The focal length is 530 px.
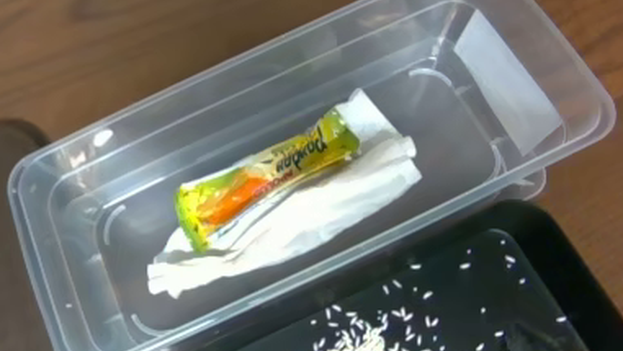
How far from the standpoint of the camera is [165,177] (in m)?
0.382

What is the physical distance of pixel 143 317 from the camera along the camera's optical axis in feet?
1.161

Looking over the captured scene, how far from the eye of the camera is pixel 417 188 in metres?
0.390

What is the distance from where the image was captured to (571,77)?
12.28 inches

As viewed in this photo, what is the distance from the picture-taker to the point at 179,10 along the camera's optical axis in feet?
1.452

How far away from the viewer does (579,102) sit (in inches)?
12.23

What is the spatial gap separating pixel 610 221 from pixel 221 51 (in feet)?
1.004

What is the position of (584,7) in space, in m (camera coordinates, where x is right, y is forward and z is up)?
(0.208, 0.446, 0.131)

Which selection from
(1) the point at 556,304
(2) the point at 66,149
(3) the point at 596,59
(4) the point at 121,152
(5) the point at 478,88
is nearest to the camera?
(2) the point at 66,149

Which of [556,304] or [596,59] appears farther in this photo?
[596,59]

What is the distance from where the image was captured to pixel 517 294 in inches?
14.58

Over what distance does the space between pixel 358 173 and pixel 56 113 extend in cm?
24.9

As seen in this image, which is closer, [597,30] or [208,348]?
[208,348]

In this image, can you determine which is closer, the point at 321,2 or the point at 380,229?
the point at 380,229

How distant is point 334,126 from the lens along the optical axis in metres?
0.380

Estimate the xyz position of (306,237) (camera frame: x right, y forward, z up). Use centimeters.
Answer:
(-0.5, 36.2, -4.2)

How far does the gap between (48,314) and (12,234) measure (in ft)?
0.489

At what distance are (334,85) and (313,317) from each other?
0.167 m

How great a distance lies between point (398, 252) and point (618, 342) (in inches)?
5.28

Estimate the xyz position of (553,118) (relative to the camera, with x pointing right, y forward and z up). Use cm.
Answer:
(14.1, 33.9, 3.4)

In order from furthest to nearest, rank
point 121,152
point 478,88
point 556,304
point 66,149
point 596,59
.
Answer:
point 596,59
point 478,88
point 556,304
point 121,152
point 66,149

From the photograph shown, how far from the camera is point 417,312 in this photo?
1.192 feet

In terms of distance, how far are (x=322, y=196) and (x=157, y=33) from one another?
0.206 meters
